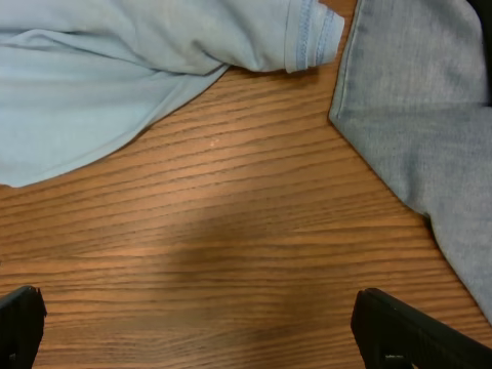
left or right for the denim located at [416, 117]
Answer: Right
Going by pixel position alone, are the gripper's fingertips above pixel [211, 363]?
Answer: Yes
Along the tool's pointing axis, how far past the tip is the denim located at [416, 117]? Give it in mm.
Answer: 182 mm
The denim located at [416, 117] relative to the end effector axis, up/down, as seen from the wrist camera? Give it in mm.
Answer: Up 12 mm
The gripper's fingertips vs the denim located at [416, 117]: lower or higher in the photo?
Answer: Lower
